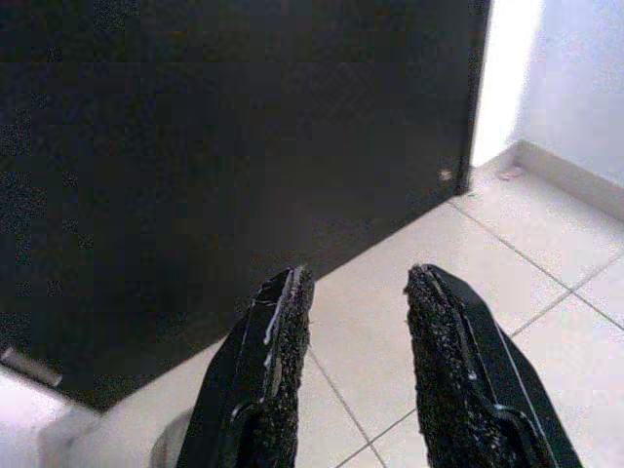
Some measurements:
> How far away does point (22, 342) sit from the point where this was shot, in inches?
25.8 in
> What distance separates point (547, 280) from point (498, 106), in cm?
42.7 cm
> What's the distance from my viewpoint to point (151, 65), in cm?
50.6 cm
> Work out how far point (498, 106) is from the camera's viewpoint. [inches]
38.2 in
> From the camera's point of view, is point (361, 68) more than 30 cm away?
Yes
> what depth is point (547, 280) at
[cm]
90.9 cm
